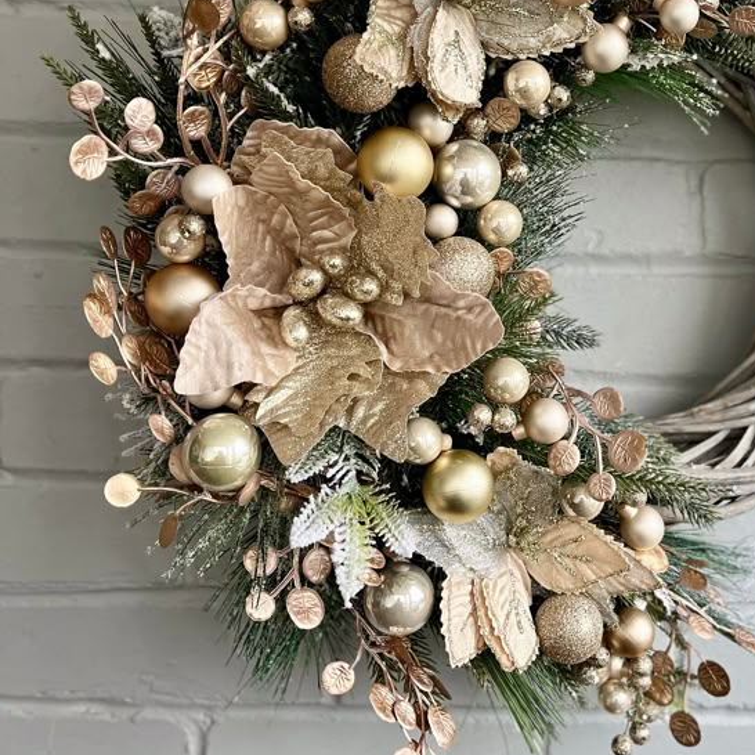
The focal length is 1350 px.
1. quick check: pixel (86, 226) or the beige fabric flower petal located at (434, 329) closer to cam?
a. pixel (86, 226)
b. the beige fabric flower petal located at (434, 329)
b
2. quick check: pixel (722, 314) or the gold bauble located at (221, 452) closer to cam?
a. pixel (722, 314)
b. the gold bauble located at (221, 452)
b
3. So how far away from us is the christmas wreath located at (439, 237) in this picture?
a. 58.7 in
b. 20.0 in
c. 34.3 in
c
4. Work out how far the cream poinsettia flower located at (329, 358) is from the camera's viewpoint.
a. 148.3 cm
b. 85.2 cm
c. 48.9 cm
b
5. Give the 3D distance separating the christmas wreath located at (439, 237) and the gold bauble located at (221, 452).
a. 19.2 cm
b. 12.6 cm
a
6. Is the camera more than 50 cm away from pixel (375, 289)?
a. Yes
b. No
a
